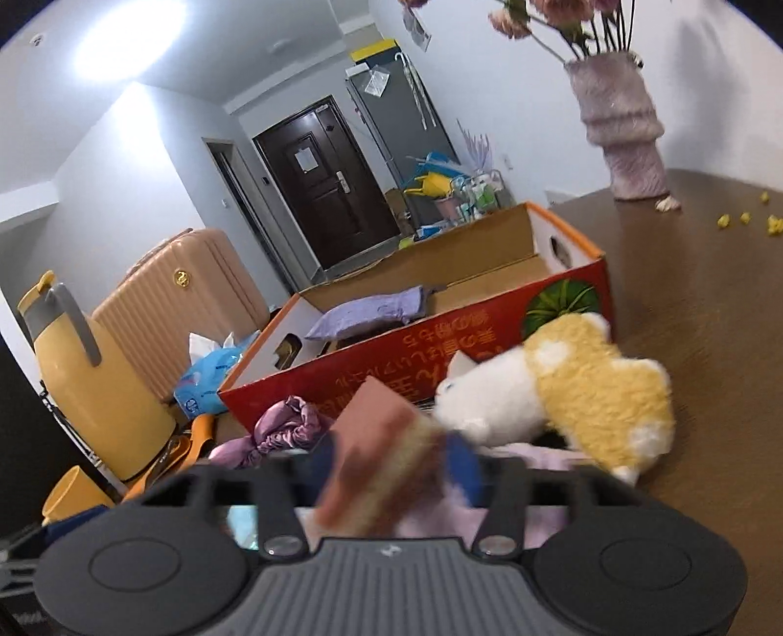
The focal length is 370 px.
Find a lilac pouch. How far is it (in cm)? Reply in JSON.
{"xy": [357, 316], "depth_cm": 40.5}
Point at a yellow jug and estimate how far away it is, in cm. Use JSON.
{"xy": [88, 376], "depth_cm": 35.9}
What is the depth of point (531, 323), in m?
0.228
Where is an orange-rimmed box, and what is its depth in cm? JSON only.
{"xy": [507, 272], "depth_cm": 41.2}
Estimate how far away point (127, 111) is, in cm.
184.0
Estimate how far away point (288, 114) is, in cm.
378.0
